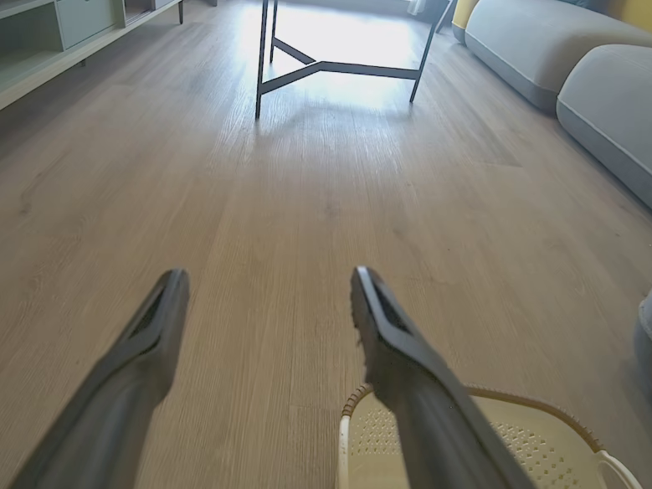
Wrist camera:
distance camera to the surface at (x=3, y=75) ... 99 centimetres
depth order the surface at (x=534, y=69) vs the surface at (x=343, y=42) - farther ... the surface at (x=343, y=42)
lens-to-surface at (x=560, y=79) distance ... 171 centimetres
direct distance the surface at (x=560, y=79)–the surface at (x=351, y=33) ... 136 centimetres
